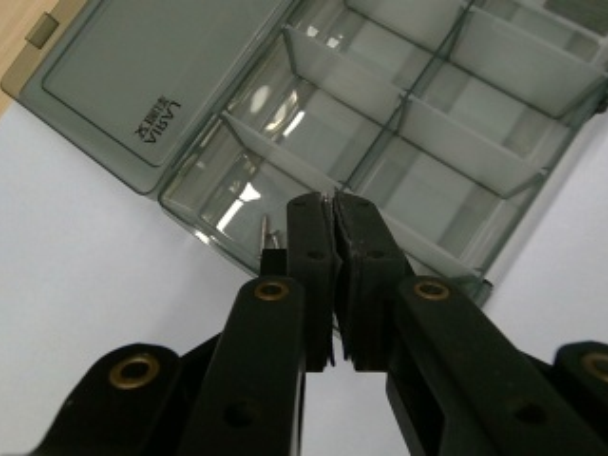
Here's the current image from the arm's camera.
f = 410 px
Q: So is point (105, 162) further from the camera than 5 inches, would you say?
A: yes
Q: How far back from the lens is point (274, 310)? No need to be exact. Spell it out.
A: three inches
Q: how far away is point (409, 213) from point (553, 380)
No need to be exact. Spell it out.
A: six inches
Q: Where along the depth axis is point (399, 154), counting from the camera? No need to be exact. Spell it out.
A: eight inches
Q: Can you measure point (126, 369) to point (399, 154)? No need to be exact. Spell it out.
A: seven inches
